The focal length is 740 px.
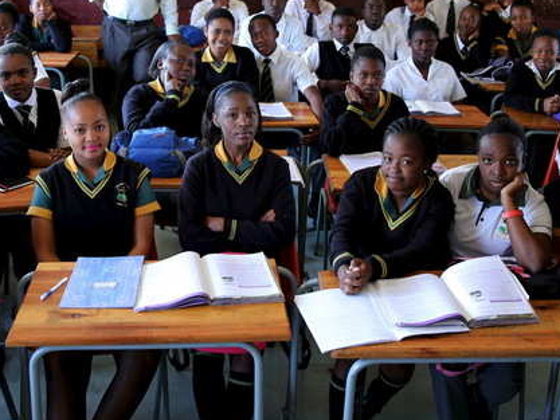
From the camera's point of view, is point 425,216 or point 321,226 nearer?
point 425,216

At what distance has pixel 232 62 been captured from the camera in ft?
14.2

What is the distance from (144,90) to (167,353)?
1.51 meters

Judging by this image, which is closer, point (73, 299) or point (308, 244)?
point (73, 299)

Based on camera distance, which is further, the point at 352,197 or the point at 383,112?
the point at 383,112

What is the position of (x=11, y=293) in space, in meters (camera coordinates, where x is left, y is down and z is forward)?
(1.29, 0.40, 3.57)

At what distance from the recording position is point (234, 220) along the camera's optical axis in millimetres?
2586

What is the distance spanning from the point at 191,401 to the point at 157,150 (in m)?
1.00

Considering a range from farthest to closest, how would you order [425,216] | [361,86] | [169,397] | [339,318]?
[361,86] > [169,397] > [425,216] > [339,318]

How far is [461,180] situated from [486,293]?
569 mm

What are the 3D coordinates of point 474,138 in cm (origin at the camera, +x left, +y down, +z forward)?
(-130, -48, 494)

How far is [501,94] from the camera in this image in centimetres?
475

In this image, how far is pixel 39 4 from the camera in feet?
18.6

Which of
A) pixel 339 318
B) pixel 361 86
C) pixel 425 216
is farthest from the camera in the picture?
pixel 361 86

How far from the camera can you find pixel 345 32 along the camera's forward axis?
17.0 ft

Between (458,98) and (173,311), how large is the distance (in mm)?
3239

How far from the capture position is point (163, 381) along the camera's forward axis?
8.35ft

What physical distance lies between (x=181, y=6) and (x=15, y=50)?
407 cm

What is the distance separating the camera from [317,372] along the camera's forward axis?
302 centimetres

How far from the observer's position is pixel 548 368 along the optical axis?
3.16 metres

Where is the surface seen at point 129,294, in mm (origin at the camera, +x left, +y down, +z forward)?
(410, 230, 2039)

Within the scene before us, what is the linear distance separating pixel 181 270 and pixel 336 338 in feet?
1.65

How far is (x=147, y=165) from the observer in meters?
3.05
